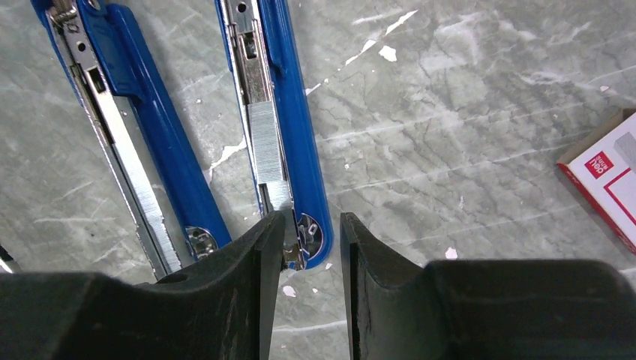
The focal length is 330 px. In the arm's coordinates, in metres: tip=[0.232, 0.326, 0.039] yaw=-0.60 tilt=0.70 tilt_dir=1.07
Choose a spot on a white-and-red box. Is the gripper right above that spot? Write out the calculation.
White-and-red box: at (597, 164)
Spot straight below the gripper: (316, 208)
Error right in the picture ≈ 0.135 m
Error up in the picture ≈ 0.023 m
Picture right, in the arm's axes = (cos(yaw), sin(yaw)) = (cos(-0.60), sin(-0.60)) = (0.825, -0.565)
Picture up, in the arm's axes = (-sin(yaw), cos(yaw)) = (0.565, 0.825)
Move = error right · picture right + error up · picture up = 0.135 · (0.825, -0.565) + 0.023 · (0.565, 0.825) = (0.124, -0.057) m
Target = tip + move = (0.232, 0.326) + (0.124, -0.057) = (0.356, 0.269) m
Distance to move = √(0.124² + (-0.057)²) = 0.136 m
Lined up (within 0.02 m)? 0.136 ≥ 0.02, so no
